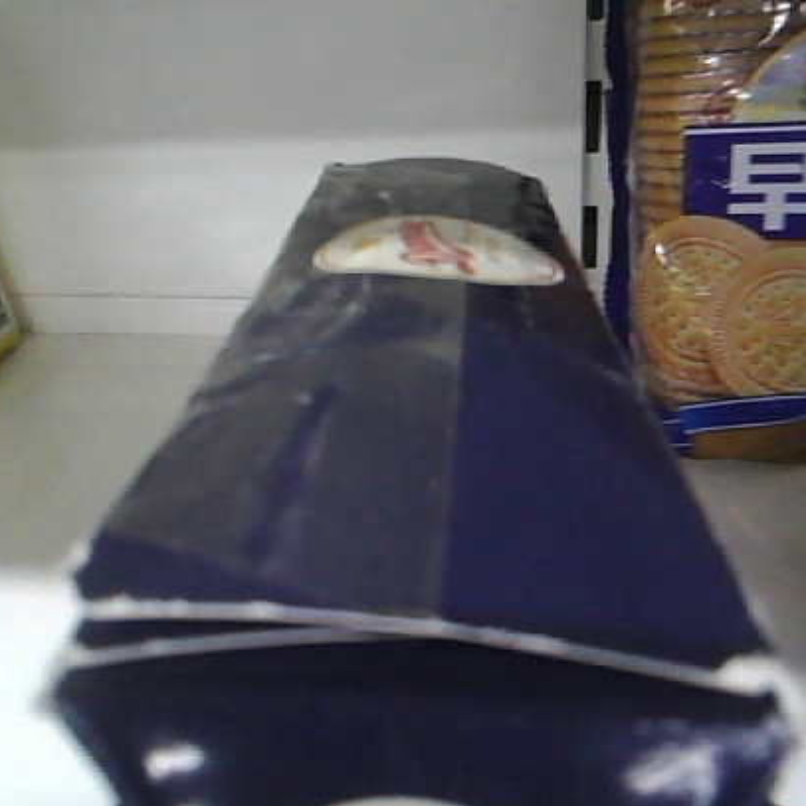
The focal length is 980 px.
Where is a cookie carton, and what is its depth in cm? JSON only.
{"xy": [422, 674], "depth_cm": 6.3}
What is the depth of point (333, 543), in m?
0.067
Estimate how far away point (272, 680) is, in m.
0.065
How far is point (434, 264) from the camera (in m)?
0.115
